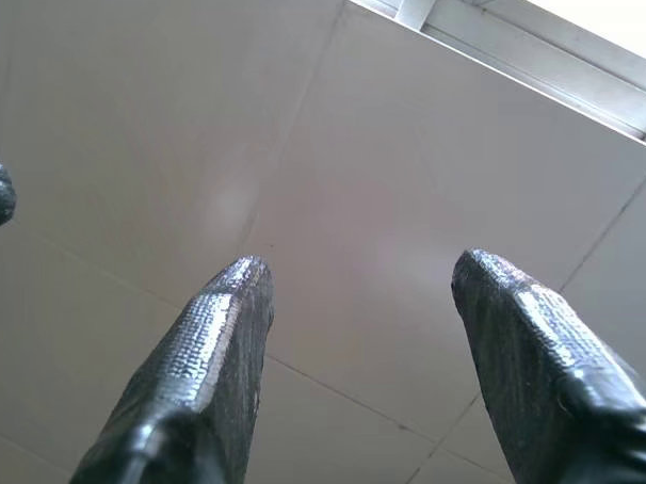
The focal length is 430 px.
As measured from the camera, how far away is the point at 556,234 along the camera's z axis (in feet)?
0.850

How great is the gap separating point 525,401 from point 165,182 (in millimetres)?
279

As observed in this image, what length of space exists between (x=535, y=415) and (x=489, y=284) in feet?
0.085

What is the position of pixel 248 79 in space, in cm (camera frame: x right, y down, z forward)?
(-4.6, -10.0, 26.4)

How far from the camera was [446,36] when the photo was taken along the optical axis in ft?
0.995

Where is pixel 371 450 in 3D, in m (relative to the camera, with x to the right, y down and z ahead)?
(0.038, 0.163, 0.336)

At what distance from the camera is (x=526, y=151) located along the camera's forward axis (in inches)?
9.77

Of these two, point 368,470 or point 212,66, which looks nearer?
point 212,66

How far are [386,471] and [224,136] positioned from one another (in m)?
0.282

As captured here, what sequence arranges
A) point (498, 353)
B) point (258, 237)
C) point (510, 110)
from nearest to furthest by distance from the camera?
point (498, 353) → point (510, 110) → point (258, 237)

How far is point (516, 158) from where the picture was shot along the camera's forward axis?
250mm

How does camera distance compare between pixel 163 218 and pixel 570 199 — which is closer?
pixel 570 199

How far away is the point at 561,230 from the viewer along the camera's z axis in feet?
0.846

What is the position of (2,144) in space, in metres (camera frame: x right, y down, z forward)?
(-0.233, -0.071, 0.313)

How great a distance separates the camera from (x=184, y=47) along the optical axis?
0.266 m

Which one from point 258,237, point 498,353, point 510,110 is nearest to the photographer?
point 498,353

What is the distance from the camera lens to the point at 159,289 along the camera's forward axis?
32.7 centimetres

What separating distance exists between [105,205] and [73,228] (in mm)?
36

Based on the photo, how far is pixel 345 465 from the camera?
0.344 meters

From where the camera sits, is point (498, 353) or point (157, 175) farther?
point (157, 175)

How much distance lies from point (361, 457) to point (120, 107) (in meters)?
0.313

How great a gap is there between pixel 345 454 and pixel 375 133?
248 millimetres

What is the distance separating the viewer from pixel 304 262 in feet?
0.970
